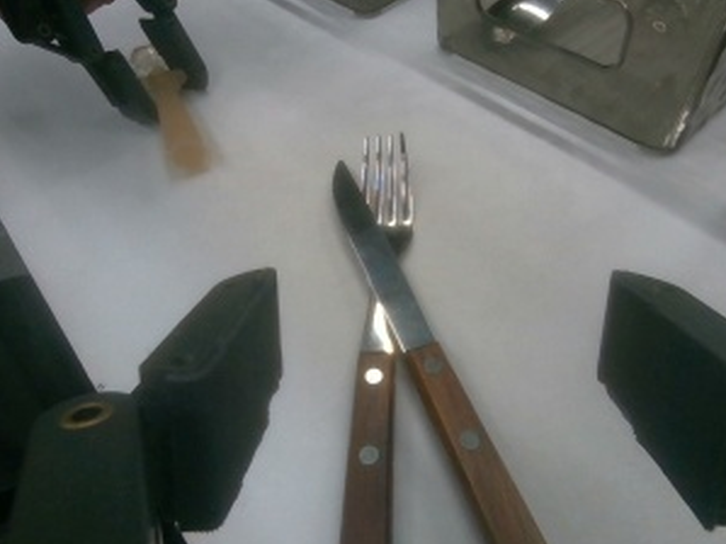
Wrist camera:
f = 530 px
[request] More than 100 mm between the camera and the wooden-handled steel knife at <413, 329>? (yes/no)
[reply] Yes
[request] More than 100 mm between the camera and the wooden-handled steel fork at <382, 207>? (yes/no)
[reply] Yes
[request] More than 600 mm between the camera and the spot at <409, 146>? (yes/no)
[reply] No
[request] More than 200 mm between the camera and the spot at <625, 358>? (yes/no)
[reply] No
[request] More than 200 mm between the camera and the spot at <57, 117>? (yes/no)
[reply] Yes
[request] More than 98 mm between the camera and the spot at <498, 348>? (yes/no)
[reply] Yes
[request] In terms of depth, which comes first from the camera: the spot at <671, 404> or the spot at <581, 171>?
[reply] Closer: the spot at <671, 404>
[request] distance the spot at <625, 358> and the wooden-handled steel knife at <413, 329>
[reply] Around 103 mm.
